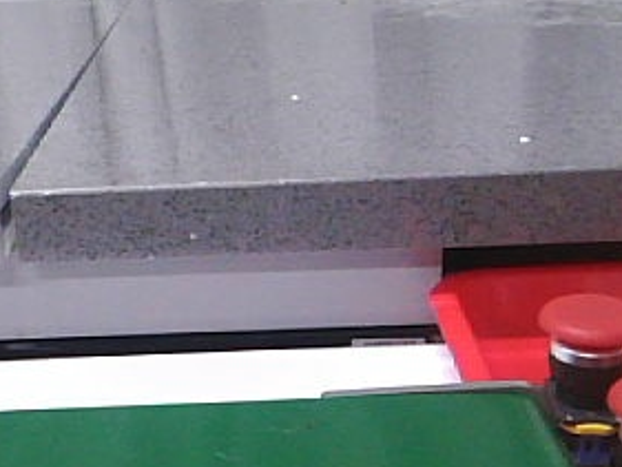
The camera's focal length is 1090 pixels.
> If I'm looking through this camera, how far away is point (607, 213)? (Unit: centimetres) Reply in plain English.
The estimated depth of point (607, 213) from the camera is 54.8 centimetres.
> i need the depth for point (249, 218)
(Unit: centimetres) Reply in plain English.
In camera coordinates, point (249, 218) has a depth of 53.9 centimetres.
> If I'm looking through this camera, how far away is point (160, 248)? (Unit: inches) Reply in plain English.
The camera sees point (160, 248) at a depth of 21.4 inches.
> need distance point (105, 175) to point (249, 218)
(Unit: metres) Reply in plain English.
The segment joining point (105, 175) and point (249, 218) has a length of 0.079 metres.
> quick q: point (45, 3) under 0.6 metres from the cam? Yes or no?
no
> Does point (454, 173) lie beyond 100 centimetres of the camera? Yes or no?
no
